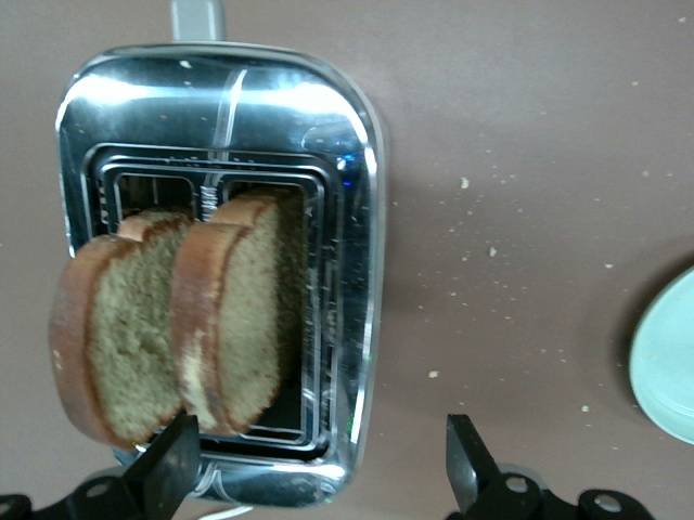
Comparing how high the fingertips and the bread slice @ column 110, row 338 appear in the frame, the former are lower.
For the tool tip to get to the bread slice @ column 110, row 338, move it 9 centimeters left, 3 centimeters up and 1 centimeter forward.
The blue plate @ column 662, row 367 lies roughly 36 centimeters from the fingertips.
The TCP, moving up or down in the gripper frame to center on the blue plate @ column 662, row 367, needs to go 5 centimeters down.
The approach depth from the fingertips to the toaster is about 2 centimeters.
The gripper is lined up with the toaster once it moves 6 centimeters left and 12 centimeters up.
